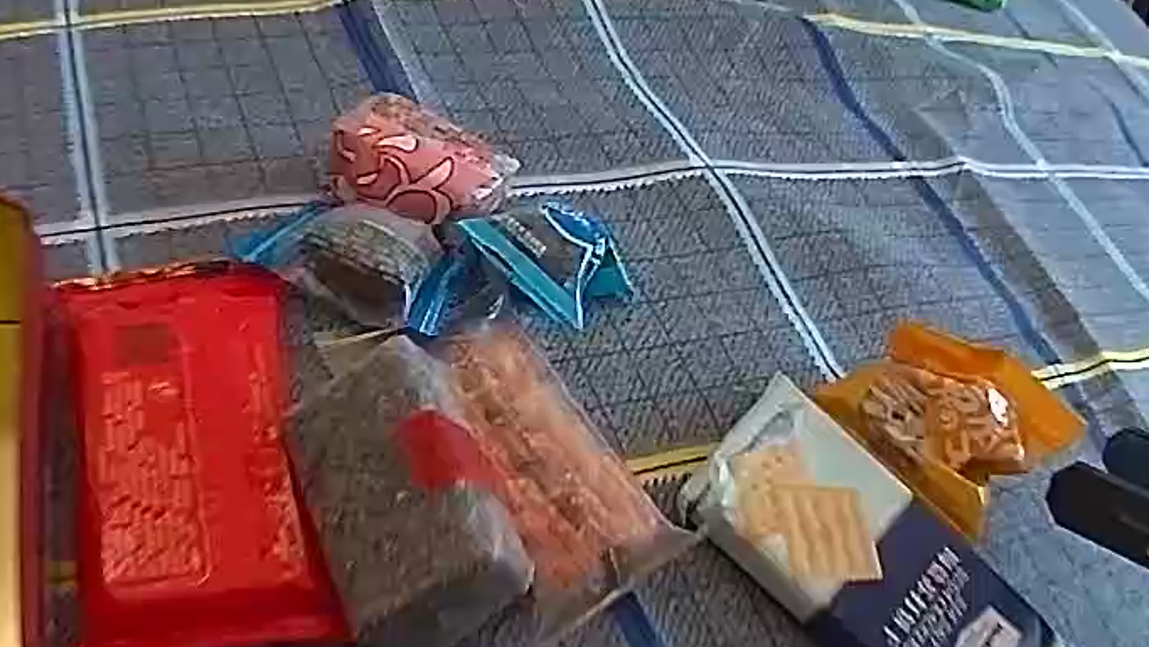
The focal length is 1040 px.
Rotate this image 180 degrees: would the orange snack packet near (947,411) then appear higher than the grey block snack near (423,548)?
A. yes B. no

B

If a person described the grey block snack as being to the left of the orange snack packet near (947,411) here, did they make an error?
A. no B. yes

A

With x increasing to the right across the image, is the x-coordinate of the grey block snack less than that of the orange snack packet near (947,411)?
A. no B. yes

B

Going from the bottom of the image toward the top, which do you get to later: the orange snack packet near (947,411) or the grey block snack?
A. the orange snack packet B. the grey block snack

A

